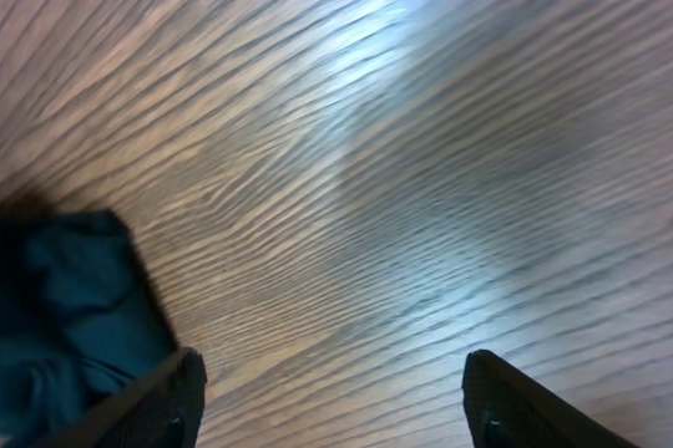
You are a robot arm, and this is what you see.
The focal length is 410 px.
How far ahead of your fingertips is the dark fabric at 52,329, counting only the way the gripper faces?
Options: 20.2 centimeters | 9.8 centimeters | 85.6 centimeters | 41.6 centimeters
9.8 centimeters

The dark fabric at 52,329 — left of the gripper or not?
Options: Yes | No
Yes

